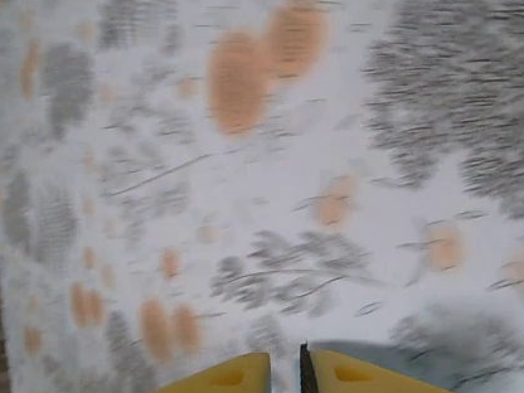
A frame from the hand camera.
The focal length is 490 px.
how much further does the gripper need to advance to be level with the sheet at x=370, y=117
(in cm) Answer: ~9.1 centimetres
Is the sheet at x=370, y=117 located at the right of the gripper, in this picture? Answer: yes
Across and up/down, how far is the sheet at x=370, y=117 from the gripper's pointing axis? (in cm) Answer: right 2.9 centimetres, up 2.2 centimetres
